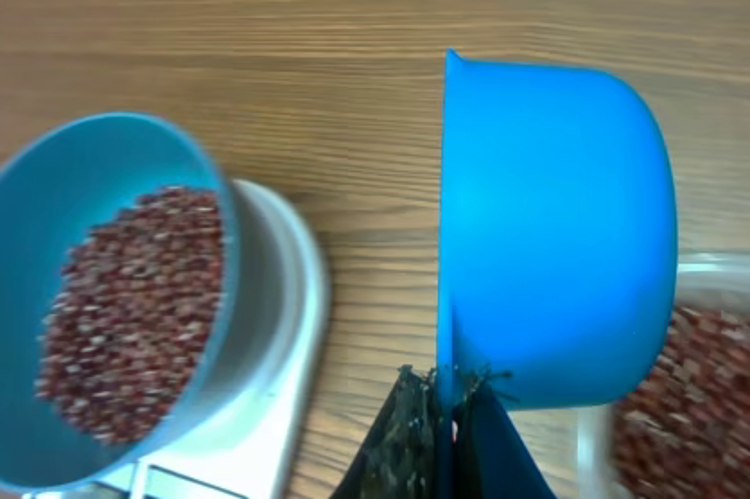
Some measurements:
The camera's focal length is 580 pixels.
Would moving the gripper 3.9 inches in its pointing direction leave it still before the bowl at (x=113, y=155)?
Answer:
Yes
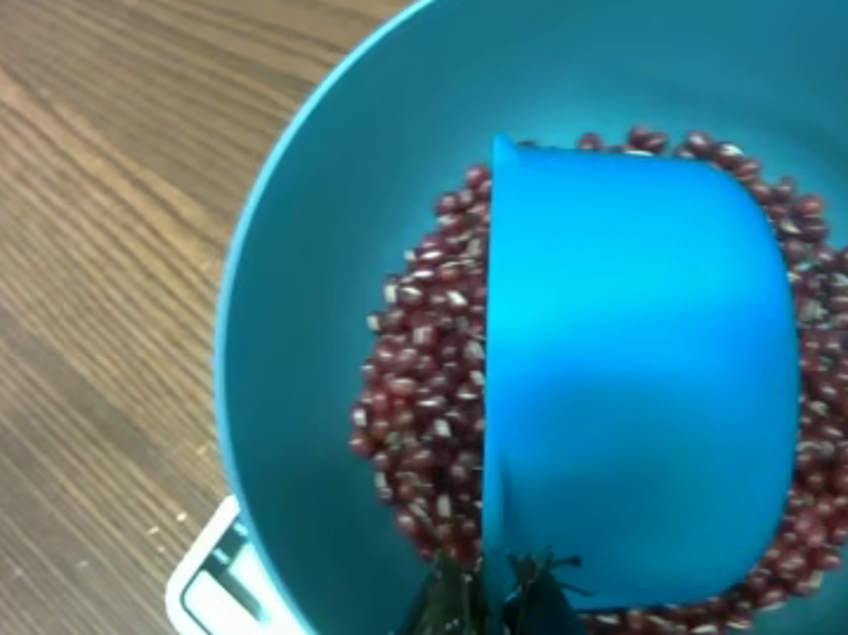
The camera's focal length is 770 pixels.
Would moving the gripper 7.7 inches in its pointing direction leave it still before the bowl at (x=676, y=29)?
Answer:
No
